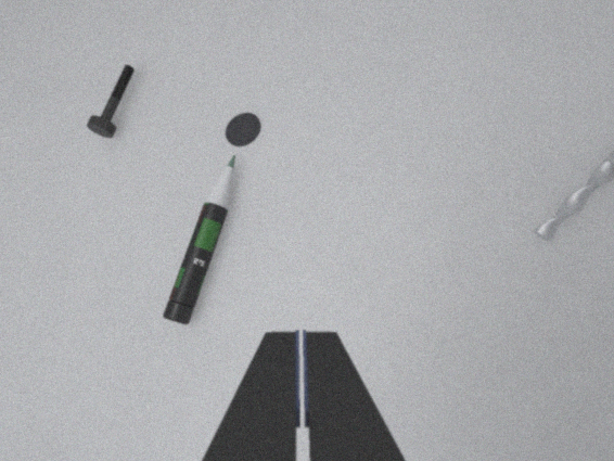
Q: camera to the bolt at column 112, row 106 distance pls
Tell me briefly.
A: Close to 29.2 centimeters.
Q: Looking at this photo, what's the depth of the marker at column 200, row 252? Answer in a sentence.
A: I'd estimate 22.8 centimeters.
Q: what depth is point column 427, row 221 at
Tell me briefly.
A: Around 21.5 centimeters.
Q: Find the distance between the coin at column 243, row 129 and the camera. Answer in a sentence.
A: The depth is 26.4 centimeters.
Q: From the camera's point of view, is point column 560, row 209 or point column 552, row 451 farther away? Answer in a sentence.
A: Point column 560, row 209 is deeper.
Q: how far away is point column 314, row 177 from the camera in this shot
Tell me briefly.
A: Approximately 24.1 centimeters.
